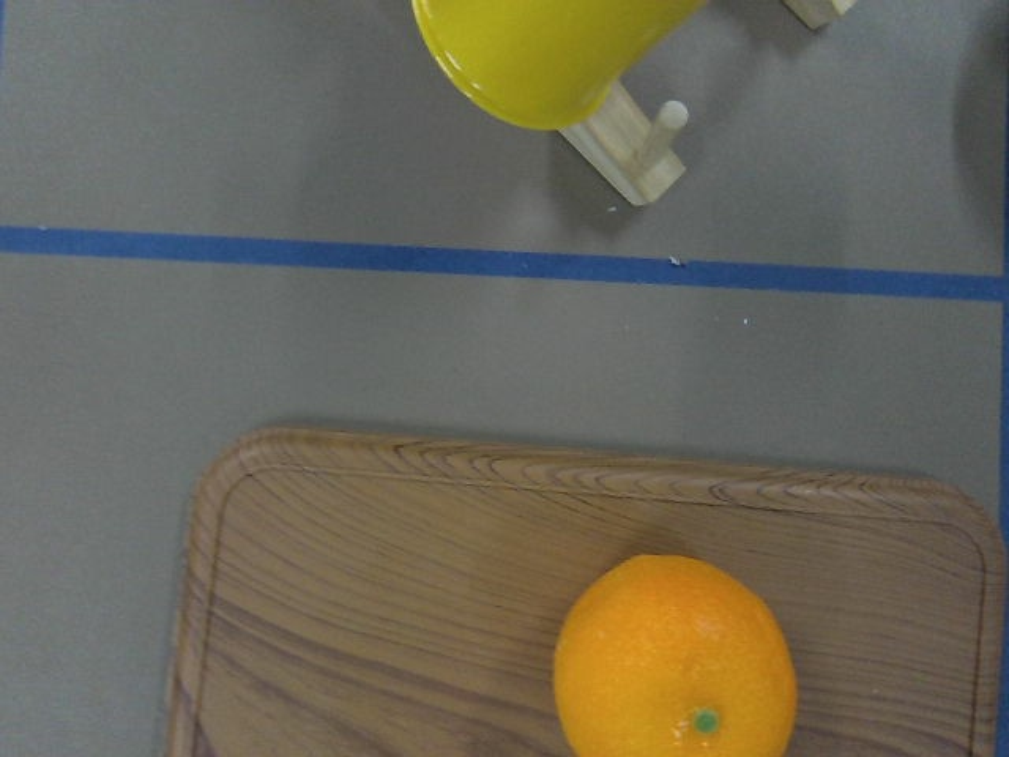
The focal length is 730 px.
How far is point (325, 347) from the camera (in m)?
0.279
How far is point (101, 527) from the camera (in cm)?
27.4
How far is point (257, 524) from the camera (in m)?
0.262
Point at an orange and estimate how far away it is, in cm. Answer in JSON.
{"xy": [675, 660], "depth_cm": 20.8}
